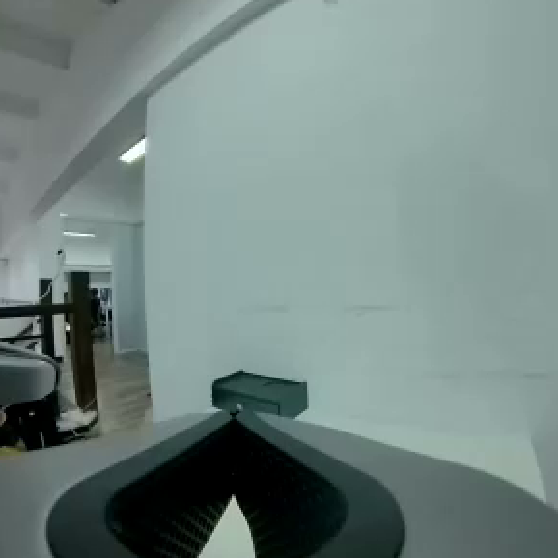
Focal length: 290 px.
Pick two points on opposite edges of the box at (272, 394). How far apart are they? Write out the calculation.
Actual size ≈ 26.8 cm
Opposite edges: (211, 389), (307, 398)
Size in the image = sqrt((307 - 211)^2 + (398 - 389)^2) = 96 px
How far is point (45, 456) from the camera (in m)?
0.066
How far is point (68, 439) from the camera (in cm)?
180.5
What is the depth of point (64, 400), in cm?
224.7
